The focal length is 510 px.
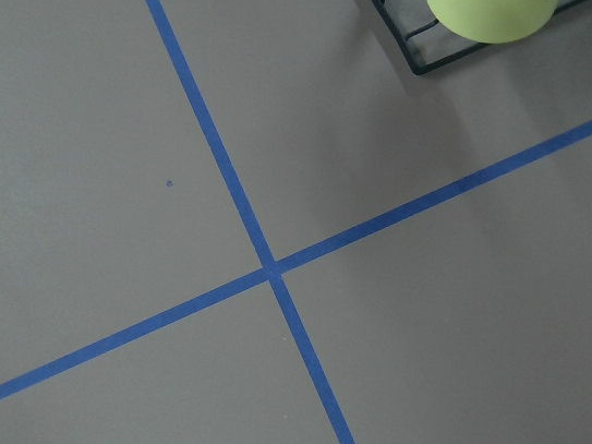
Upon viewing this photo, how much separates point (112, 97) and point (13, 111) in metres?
0.080

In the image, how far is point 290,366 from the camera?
367mm

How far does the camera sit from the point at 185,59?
0.392 metres

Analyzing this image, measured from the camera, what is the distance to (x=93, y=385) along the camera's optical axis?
1.212 feet

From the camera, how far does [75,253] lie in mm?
379

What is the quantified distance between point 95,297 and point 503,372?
30.4 cm

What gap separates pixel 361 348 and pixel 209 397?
11.7 centimetres

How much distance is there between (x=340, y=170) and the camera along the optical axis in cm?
38.0

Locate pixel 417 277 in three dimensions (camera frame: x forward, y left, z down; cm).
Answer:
(37.1, -8.8, 4.1)

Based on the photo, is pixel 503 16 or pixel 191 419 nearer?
pixel 503 16

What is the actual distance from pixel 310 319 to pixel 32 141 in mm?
254

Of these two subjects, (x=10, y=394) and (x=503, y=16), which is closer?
(x=503, y=16)

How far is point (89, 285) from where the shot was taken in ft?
1.236

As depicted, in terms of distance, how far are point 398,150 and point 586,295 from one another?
0.557 feet

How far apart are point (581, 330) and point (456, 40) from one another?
229 millimetres

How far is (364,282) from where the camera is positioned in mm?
372

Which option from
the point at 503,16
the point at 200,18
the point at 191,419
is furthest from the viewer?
the point at 200,18

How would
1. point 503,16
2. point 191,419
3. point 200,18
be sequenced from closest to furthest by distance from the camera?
1. point 503,16
2. point 191,419
3. point 200,18

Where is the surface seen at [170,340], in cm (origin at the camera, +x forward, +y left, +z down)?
(37.1, 9.3, 8.9)

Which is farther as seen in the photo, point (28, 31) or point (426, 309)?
point (28, 31)

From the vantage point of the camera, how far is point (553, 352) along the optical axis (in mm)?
364

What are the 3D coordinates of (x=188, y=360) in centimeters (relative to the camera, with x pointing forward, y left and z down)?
(36.9, 8.0, 10.3)

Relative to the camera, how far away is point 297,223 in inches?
14.86
